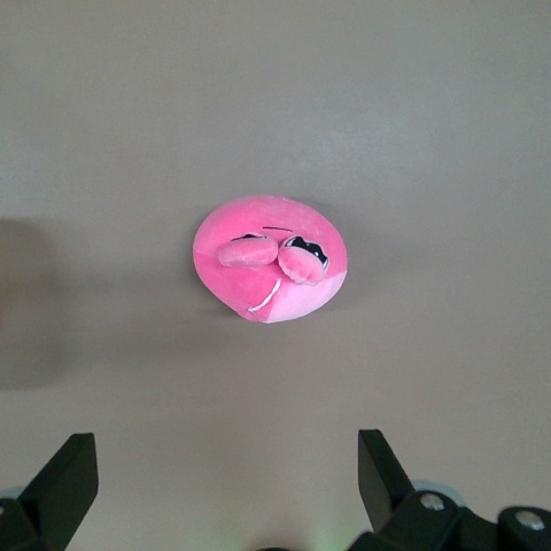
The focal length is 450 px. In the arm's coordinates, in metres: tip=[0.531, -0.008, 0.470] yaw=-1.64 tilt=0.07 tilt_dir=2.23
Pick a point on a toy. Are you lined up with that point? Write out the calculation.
Toy: at (273, 258)
Where the gripper would land: (260, 283)
Gap right in the picture ≈ 0.015 m
Gap up in the picture ≈ 0.030 m
Picture right, in the arm's axes = (cos(yaw), sin(yaw)) = (cos(-1.64), sin(-1.64)) = (-0.069, -0.998)
Picture up, in the arm's axes = (-sin(yaw), cos(yaw)) = (0.998, -0.069)
Move = gap right × picture right + gap up × picture up = 0.015 × (-0.069, -0.998) + 0.030 × (0.998, -0.069) = (0.029, -0.017) m
New position = tip + move = (0.531, -0.008) + (0.029, -0.017) = (0.560, -0.025) m
Distance to move = √(0.029² + (-0.017)²) = 0.034 m
Lined up (within 0.02 m)? 0.034 ≥ 0.02, so no
